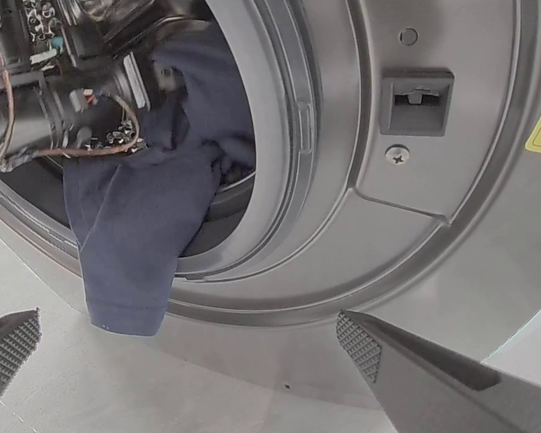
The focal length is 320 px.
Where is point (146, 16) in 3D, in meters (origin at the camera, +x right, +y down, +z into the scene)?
(-0.156, -0.267, 0.351)

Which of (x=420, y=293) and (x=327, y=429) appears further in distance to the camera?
(x=327, y=429)

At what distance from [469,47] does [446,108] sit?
0.020m

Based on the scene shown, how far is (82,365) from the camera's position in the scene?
0.501 meters

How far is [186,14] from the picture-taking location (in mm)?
340

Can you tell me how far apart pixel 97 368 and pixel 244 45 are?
59.9 centimetres

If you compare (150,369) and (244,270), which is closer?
(244,270)

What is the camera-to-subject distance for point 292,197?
0.459ft

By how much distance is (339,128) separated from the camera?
0.110 metres

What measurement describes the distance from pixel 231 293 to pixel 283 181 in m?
0.135

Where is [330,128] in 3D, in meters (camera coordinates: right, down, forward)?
(0.021, -0.030, 0.110)

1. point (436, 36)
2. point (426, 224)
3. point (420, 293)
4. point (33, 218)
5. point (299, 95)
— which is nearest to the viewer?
point (436, 36)

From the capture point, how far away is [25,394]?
17.93 inches

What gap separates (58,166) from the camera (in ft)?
0.932

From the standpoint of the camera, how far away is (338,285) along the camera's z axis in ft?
0.621

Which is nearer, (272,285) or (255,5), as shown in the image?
(255,5)

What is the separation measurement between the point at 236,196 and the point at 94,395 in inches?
18.47

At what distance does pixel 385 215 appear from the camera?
137 mm

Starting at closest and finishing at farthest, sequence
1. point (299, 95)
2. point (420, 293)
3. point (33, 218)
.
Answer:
1. point (299, 95)
2. point (420, 293)
3. point (33, 218)

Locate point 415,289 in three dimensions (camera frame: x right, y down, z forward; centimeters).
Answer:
(7.5, 3.8, 16.5)

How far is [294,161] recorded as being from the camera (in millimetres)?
124

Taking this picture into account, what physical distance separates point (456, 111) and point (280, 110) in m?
0.057

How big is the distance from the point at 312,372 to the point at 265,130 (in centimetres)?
29.9
